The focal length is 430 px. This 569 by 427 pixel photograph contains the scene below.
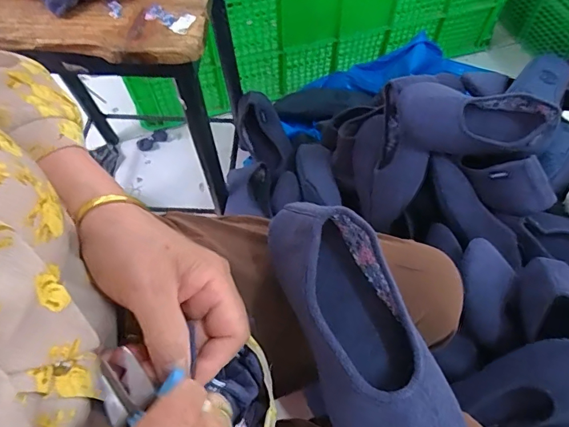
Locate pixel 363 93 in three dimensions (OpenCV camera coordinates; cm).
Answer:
(19.8, -30.0, 104.8)

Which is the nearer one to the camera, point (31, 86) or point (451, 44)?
point (31, 86)

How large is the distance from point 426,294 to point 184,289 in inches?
9.34

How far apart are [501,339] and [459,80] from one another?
0.43 m

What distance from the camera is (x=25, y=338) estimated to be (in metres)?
0.18

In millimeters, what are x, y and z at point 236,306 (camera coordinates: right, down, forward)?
(-29, 57, 264)

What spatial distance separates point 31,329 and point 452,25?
1240mm

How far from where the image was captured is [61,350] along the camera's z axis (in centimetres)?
19.9

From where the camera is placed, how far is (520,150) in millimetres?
605

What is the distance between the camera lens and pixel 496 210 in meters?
0.61

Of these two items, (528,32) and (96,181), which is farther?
(528,32)

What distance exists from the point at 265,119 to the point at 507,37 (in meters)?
0.86

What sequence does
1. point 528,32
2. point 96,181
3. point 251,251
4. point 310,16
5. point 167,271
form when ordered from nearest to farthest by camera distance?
point 167,271 < point 96,181 < point 251,251 < point 310,16 < point 528,32

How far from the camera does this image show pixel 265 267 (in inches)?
15.45

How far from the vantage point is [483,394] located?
49.9 cm

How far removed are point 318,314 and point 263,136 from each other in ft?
2.03

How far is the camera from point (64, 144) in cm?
29.8

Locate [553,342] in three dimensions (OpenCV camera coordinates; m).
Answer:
(0.316, 0.151, 0.475)

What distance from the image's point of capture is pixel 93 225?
26.3 cm

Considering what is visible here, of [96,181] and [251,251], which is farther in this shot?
[251,251]

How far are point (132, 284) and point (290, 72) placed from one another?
996mm

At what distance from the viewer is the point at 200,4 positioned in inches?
20.22

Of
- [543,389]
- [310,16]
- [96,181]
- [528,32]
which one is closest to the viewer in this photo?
[96,181]
